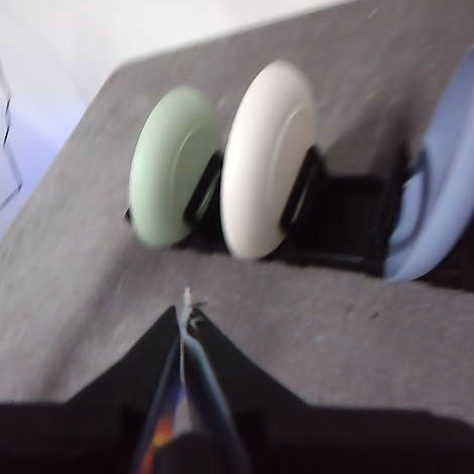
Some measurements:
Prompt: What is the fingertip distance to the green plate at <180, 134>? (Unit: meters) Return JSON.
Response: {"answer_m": 0.391}

